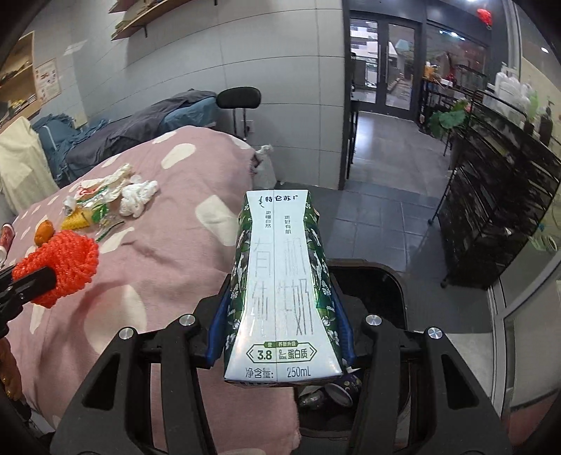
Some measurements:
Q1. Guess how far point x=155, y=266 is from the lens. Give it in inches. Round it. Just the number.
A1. 7

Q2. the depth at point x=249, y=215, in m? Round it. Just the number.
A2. 0.13

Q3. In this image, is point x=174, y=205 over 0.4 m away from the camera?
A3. No.

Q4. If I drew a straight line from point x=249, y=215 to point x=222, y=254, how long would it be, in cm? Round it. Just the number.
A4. 10

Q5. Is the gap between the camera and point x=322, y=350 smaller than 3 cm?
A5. No.

